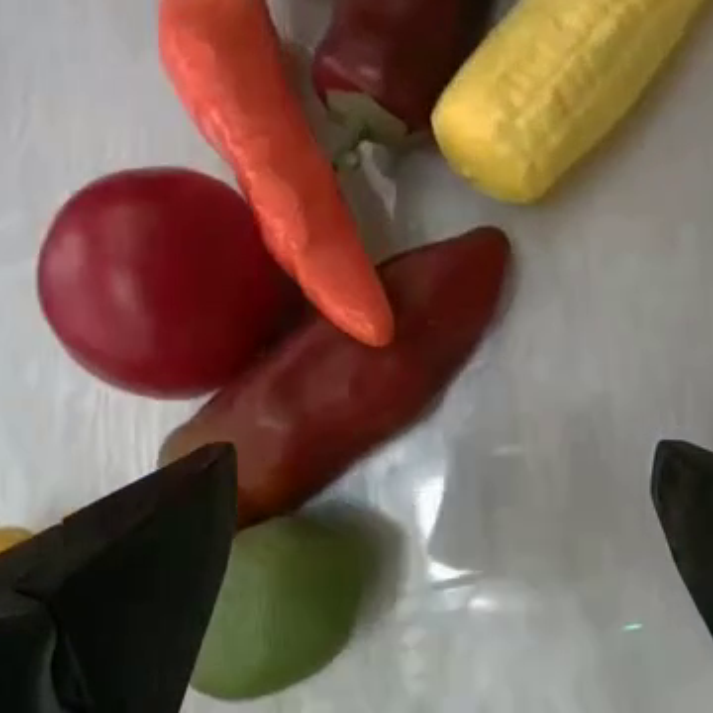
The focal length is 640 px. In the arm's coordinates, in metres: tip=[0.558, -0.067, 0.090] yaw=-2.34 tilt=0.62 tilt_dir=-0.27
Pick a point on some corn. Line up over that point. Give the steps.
Corn: pixel (549, 82)
Where the gripper would land: (516, 477)
Error right in the image ≈ 0.018 m
Error up in the image ≈ 0.095 m
Image right, in the arm's axes = (cos(yaw), sin(yaw)) = (cos(-2.34), sin(-2.34)) = (-0.696, -0.718)
Image up, in the arm's axes = (-sin(yaw), cos(yaw)) = (0.718, -0.696)
Move = error right * image right + error up * image up = 0.018 * (-0.696, -0.718) + 0.095 * (0.718, -0.696) = (0.056, -0.079) m
Target = tip + move = (0.558, -0.067) + (0.056, -0.079) = (0.614, -0.146) m
Distance to move = sqrt(0.056^2 + (-0.079)^2) = 0.097 m
Lined up already (within 0.02 m)? 0.097 >= 0.02, so no
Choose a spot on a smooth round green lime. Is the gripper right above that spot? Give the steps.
Smooth round green lime: pixel (290, 597)
Where the gripper would land: (516, 477)
Error right in the image ≈ -0.053 m
Error up in the image ≈ -0.030 m
Image right, in the arm's axes = (cos(yaw), sin(yaw)) = (cos(-2.34), sin(-2.34)) = (-0.696, -0.718)
Image up, in the arm's axes = (-sin(yaw), cos(yaw)) = (0.718, -0.696)
Move = error right * image right + error up * image up = -0.053 * (-0.696, -0.718) + (-0.030) * (0.718, -0.696) = (0.015, 0.059) m
Target = tip + move = (0.558, -0.067) + (0.015, 0.059) = (0.573, -0.008) m
Distance to move = sqrt(0.015^2 + 0.059^2) = 0.061 m
Lined up (within 0.02 m)? 0.061 >= 0.02, so no
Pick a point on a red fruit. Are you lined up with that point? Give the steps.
Red fruit: pixel (167, 294)
Where the gripper would land: (516, 477)
Error right in the image ≈ -0.083 m
Error up in the image ≈ 0.048 m
Image right, in the arm's axes = (cos(yaw), sin(yaw)) = (cos(-2.34), sin(-2.34)) = (-0.696, -0.718)
Image up, in the arm's axes = (-sin(yaw), cos(yaw)) = (0.718, -0.696)
Move = error right * image right + error up * image up = -0.083 * (-0.696, -0.718) + 0.048 * (0.718, -0.696) = (0.092, 0.026) m
Target = tip + move = (0.558, -0.067) + (0.092, 0.026) = (0.650, -0.041) m
Distance to move = sqrt(0.092^2 + 0.026^2) = 0.096 m
Lined up (within 0.02 m)? 0.096 >= 0.02, so no
